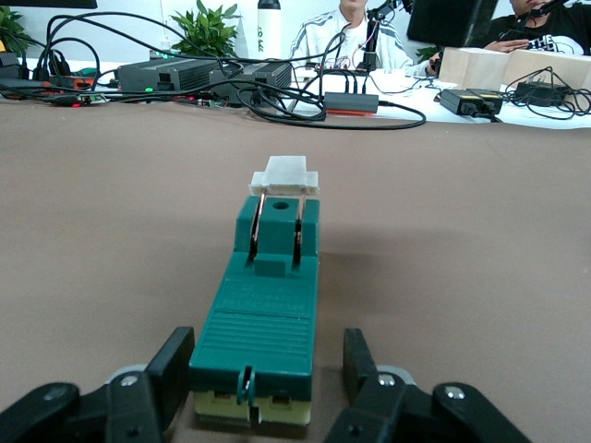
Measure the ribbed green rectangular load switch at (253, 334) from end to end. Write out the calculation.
True size ≈ 10.9 cm
Edges: (247, 419), (263, 194)
Apparent size = √((263 − 247)² + (419 − 194)²) = 226 px
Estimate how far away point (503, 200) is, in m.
0.319
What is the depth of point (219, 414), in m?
0.133
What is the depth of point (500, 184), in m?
0.352
